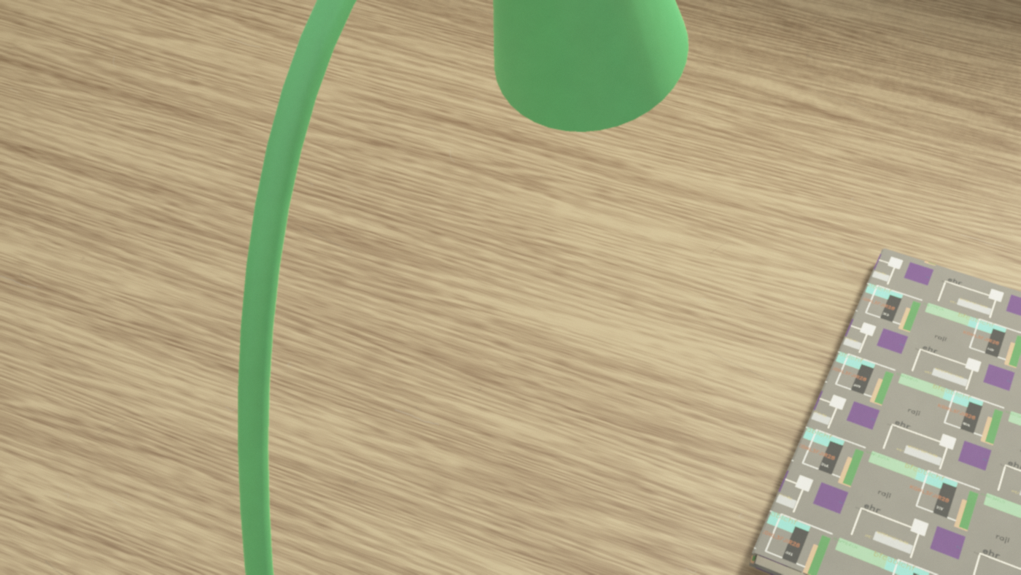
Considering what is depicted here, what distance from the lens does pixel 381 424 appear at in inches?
29.02

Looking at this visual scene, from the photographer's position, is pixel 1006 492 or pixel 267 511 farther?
pixel 1006 492

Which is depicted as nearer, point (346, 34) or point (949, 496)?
point (949, 496)

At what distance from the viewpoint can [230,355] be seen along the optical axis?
0.771m

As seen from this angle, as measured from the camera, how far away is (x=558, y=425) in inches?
29.04

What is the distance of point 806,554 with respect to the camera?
0.666m

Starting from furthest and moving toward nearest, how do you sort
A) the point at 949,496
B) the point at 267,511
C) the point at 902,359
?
the point at 902,359 → the point at 949,496 → the point at 267,511

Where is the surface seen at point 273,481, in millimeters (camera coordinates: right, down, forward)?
(-126, 103, 710)

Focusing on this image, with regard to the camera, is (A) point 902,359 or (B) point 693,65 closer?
(A) point 902,359

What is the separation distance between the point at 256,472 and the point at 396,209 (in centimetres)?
44.5

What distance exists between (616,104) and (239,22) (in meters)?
0.598

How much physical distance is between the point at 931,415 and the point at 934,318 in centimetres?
7.4

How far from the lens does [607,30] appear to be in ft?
1.461

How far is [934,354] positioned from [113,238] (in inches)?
19.74

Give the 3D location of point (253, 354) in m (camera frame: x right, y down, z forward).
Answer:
(-0.077, 0.020, 0.398)

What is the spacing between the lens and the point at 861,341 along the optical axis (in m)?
0.766

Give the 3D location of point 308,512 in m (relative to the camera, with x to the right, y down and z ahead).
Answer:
(-0.106, 0.117, 0.696)

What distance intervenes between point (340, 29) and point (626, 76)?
0.135 meters

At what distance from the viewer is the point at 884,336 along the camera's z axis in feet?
2.522

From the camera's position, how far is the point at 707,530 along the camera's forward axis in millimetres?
690

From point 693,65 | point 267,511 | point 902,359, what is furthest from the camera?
point 693,65

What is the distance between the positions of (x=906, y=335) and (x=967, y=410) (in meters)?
0.060

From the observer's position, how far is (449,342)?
780 millimetres
